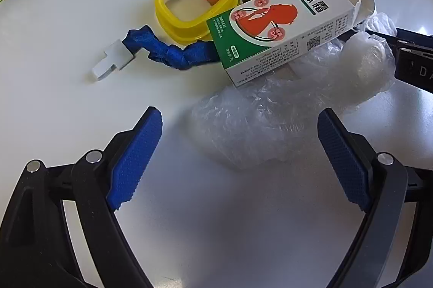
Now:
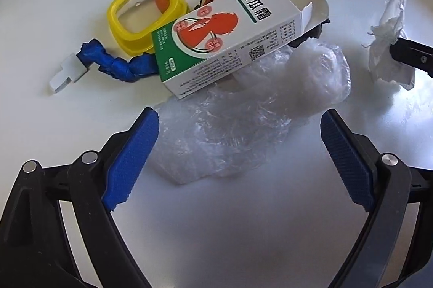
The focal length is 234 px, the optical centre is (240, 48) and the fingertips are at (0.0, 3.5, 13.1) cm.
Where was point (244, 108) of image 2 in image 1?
[305, 94]
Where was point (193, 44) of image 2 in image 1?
[254, 33]
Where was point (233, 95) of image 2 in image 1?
[291, 83]
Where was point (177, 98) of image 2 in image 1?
[235, 85]
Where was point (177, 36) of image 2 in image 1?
[237, 24]
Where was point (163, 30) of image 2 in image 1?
[220, 18]
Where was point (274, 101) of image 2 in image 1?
[331, 88]
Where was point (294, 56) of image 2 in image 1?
[347, 48]
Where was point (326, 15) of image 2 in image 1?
[372, 11]
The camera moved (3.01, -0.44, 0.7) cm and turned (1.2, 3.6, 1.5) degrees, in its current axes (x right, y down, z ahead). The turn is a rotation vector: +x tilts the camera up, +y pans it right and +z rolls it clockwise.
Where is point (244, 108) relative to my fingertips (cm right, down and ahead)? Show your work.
Same point in image 1: (305, 94)
Lens distortion: small
With the camera's turn undone = (305, 94) rotated by (-1.2, -3.6, -1.5) degrees = (291, 97)
Parallax in x = 291 - 244 = 47 px
Pixels from centre = 291 - 240 = 51 px
Depth = (focal length × move right - pixels from centre × move ahead) / parallax = (234 × 3.01 - 51 × 0.7) / 47 = (704.34 - 35.7) / 47 = 668.64 / 47 = 14.2 cm
Right of the camera = (x - centre x) × depth / focal length = (244 - 240) × 14.2 / 234 = 0.2 cm
Down from the camera = (y - centre y) × depth / focal length = (108 - 48) × 14.2 / 234 = 3.6 cm
Offset = (right, down, depth) - fingertips = (0.2, 3.6, 14.2) - (0.0, 3.5, 13.1) = (0.2, 0.1, 1.1) cm
If I closed now, would that point be between the fingertips? maybe
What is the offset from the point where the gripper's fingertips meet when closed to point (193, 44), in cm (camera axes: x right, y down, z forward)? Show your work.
Same point in image 1: (254, 33)
Lens distortion: small
With the camera's turn undone = (254, 33) rotated by (-1.2, -3.6, -1.5) degrees = (239, 38)
Parallax in x = 239 - 193 = 46 px
Pixels from centre = 239 - 240 = -1 px
Depth = (focal length × move right - pixels from centre × move ahead) / parallax = (234 × 3.01 - (-1) × 0.7) / 46 = (704.34 - (-0.7)) / 46 = 705.04 / 46 = 15.3 cm
Right of the camera = (x - centre x) × depth / focal length = (193 - 240) × 15.3 / 234 = -3.1 cm
Down from the camera = (y - centre y) × depth / focal length = (44 - 48) × 15.3 / 234 = -0.3 cm
Offset = (right, down, depth) - fingertips = (-3.1, -0.3, 15.3) - (0.0, 3.5, 13.1) = (-3.1, -3.8, 2.2) cm
If I closed now, would that point be between the fingertips? no
